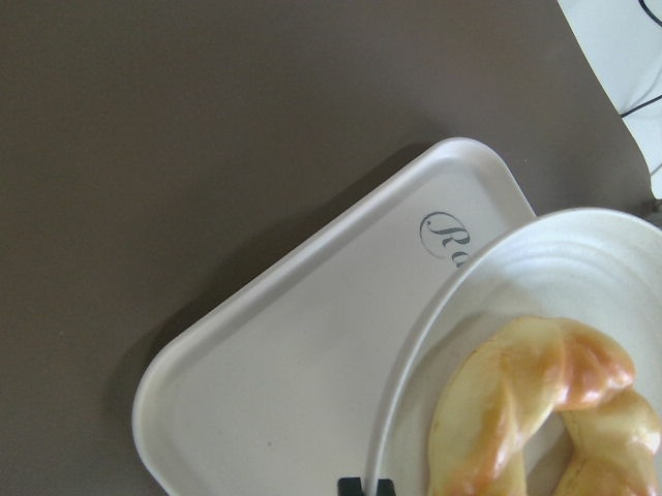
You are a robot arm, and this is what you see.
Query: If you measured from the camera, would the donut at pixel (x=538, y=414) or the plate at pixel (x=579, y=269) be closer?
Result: donut
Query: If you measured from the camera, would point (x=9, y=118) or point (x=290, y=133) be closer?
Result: point (x=9, y=118)
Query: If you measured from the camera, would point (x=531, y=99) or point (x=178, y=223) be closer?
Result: point (x=178, y=223)
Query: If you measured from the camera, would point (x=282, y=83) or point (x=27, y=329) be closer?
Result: point (x=27, y=329)
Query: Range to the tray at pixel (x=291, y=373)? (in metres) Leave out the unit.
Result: 0.227
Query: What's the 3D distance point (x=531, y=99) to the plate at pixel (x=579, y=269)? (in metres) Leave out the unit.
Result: 0.145
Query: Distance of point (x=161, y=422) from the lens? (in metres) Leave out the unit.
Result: 0.201
